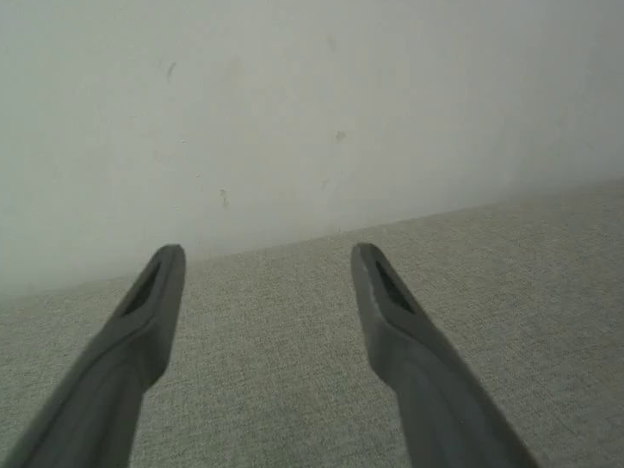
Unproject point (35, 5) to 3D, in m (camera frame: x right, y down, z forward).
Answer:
(-0.204, -0.169, 0.281)

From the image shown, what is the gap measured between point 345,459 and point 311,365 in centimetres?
5.2

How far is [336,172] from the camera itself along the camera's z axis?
443 millimetres

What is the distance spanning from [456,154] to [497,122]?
0.057 metres

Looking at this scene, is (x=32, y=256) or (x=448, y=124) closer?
(x=32, y=256)

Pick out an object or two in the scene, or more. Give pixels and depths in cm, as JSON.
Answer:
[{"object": "pale wall", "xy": [165, 51], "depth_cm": 32.8}]

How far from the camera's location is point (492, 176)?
0.514 metres

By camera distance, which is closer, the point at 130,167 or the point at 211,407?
the point at 211,407

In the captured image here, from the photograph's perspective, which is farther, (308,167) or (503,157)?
(503,157)

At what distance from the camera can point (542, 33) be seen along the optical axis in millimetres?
438

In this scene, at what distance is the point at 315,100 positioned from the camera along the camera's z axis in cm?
39.4

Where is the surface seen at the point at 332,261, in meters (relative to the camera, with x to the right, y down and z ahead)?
(0.014, 0.018, 0.299)

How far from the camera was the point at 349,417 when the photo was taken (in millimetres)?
186

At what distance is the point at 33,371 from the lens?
0.232 meters

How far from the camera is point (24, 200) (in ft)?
1.152

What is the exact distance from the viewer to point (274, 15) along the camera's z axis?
343 millimetres

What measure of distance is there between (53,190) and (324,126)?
10.07 inches

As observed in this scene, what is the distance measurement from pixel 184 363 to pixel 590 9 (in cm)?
52.8
